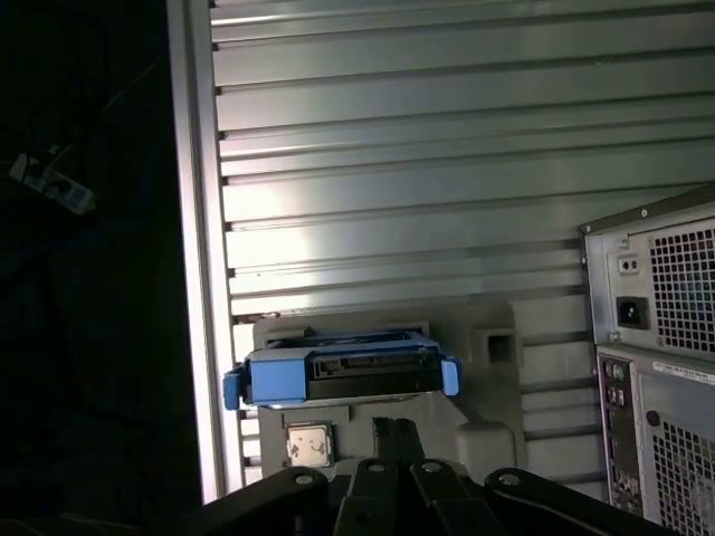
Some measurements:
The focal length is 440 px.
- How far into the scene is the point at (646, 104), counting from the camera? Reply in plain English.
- It's roughly 38.2 centimetres from the lens.
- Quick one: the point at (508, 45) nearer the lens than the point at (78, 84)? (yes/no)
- Yes.
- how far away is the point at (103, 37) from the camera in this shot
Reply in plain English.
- That's 123.5 centimetres.
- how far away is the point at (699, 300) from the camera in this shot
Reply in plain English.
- It's about 26.2 centimetres away.
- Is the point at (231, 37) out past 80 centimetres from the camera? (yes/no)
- No.
